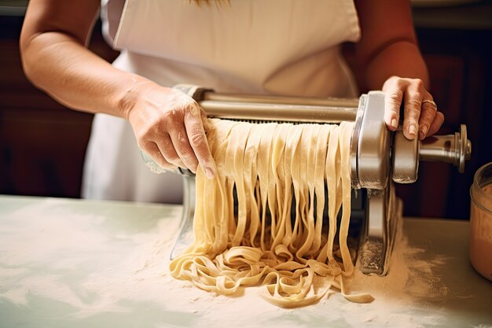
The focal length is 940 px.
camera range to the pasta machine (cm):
85.5
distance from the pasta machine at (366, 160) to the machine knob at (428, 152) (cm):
6.9
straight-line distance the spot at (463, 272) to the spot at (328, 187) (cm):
16.1
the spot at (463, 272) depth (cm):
92.2
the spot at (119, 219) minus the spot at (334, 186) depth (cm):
14.6
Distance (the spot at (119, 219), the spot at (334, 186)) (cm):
27.0
